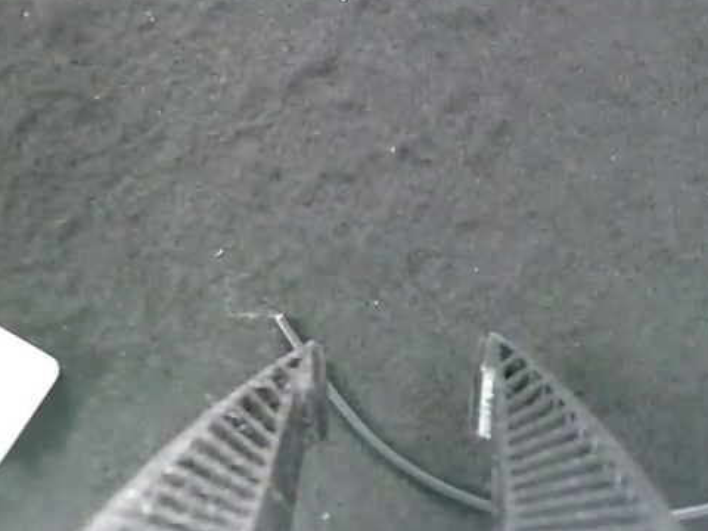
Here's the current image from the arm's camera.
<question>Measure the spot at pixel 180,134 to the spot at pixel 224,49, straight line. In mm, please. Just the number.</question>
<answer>26</answer>
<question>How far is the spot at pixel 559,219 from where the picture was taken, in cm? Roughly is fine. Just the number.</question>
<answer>17</answer>
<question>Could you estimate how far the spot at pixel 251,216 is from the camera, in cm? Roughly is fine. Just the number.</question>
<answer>17</answer>
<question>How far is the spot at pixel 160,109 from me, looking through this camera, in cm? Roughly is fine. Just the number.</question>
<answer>18</answer>
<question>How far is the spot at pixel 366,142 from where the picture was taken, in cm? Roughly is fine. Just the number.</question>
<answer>18</answer>
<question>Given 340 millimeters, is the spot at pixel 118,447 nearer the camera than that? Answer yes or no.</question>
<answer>Yes.</answer>
